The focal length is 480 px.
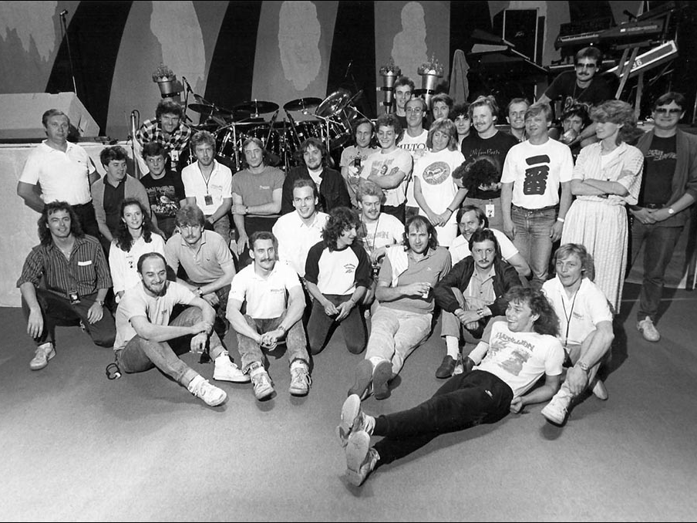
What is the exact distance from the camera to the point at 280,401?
257 cm

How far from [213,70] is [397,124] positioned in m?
2.35

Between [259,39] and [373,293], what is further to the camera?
[259,39]

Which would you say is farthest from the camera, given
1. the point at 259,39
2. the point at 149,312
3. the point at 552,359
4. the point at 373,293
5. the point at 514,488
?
the point at 259,39

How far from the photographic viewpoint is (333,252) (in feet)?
10.6

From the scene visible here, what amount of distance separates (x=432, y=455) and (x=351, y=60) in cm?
420

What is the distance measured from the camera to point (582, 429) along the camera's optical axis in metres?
2.24

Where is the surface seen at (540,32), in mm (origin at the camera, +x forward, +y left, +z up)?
(4975, -1947, 2326)

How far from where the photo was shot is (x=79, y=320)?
341cm

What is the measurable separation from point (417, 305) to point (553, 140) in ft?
4.57

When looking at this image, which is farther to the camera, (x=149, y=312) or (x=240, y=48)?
(x=240, y=48)

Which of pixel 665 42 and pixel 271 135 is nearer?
pixel 665 42

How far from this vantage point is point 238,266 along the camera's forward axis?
3907 mm

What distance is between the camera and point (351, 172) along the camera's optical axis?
3931 millimetres

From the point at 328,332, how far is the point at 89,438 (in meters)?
1.51

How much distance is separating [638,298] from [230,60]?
4.26 m

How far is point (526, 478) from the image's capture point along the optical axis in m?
1.89

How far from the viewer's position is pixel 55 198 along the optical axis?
3634 mm

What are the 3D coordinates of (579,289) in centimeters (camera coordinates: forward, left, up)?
(256, -121, -15)

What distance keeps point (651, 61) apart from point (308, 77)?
122 inches

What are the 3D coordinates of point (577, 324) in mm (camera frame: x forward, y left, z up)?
(2557, -1196, -328)

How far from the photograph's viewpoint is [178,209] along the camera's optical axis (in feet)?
12.5

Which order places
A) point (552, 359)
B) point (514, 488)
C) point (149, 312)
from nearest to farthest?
point (514, 488) < point (552, 359) < point (149, 312)
